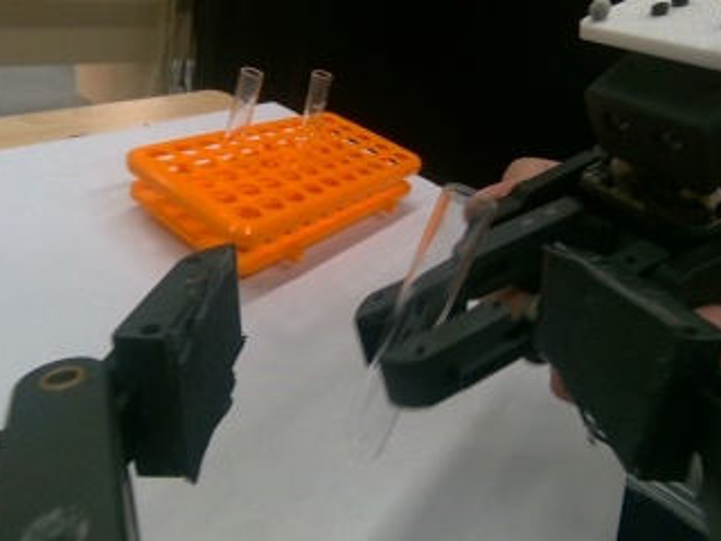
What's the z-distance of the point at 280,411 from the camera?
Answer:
25.9 cm
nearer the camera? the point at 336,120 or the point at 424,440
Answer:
the point at 424,440
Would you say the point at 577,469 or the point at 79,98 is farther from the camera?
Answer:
the point at 79,98
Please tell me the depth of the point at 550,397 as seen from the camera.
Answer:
32.5 cm
